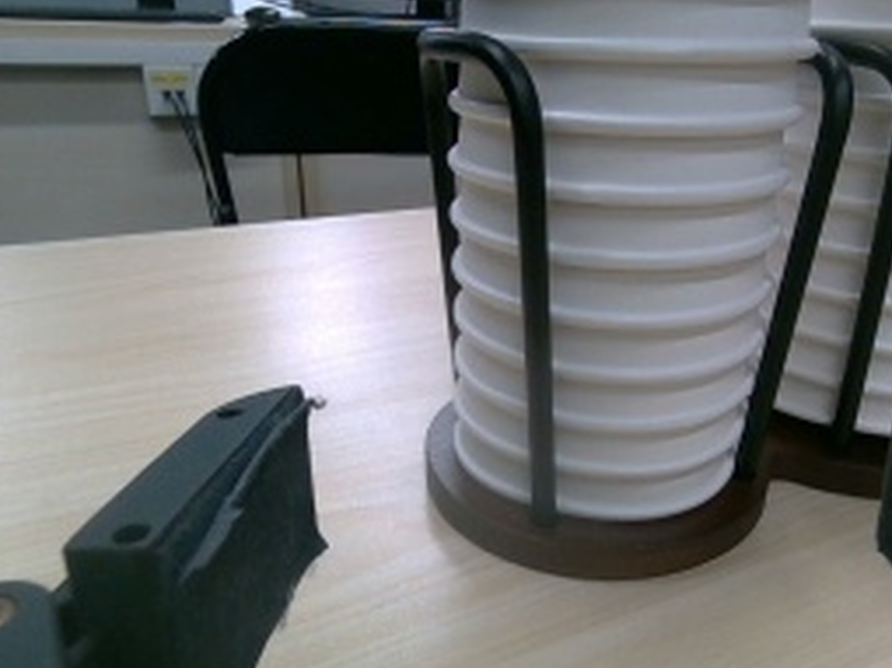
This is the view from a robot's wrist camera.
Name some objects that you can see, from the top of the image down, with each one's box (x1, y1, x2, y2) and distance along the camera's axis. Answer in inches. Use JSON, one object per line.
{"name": "black chair", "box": [199, 17, 427, 224], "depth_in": 38.2}
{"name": "power outlet", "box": [143, 66, 199, 115], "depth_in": 52.4}

